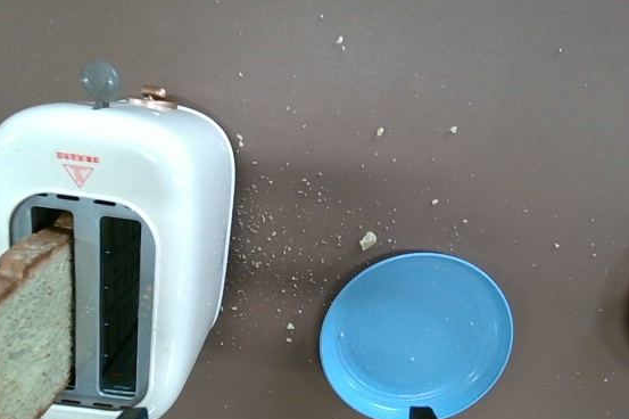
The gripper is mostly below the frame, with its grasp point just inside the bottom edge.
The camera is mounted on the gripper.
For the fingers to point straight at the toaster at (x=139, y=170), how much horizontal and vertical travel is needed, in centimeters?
Go 8.8 cm to the left and 10.0 cm up.

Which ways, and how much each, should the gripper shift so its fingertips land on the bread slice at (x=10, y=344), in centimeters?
Shift 14.6 cm to the left, 0.7 cm up and 6.6 cm forward.

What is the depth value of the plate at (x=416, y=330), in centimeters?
46.3 cm.

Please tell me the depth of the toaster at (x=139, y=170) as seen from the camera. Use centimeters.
The depth is 25.4 cm.

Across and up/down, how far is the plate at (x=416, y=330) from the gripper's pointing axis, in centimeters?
Aligning the claw with the plate at (x=416, y=330) in the end effector's frame takes 12.4 cm to the right and 4.9 cm down.

